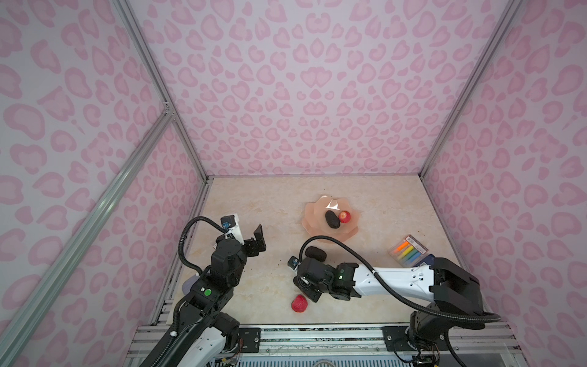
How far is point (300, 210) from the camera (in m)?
1.090
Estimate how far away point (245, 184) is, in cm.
120.8
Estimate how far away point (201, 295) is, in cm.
51.6
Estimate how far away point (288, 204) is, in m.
1.117
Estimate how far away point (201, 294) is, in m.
0.517
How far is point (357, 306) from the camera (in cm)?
82.0
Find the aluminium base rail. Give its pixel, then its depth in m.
(367, 340), 0.760 m
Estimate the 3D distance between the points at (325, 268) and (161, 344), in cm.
39.2
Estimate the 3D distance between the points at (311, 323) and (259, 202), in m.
0.581
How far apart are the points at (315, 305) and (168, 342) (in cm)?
49.7
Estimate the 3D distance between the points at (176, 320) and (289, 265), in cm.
33.5
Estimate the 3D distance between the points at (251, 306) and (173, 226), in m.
0.500
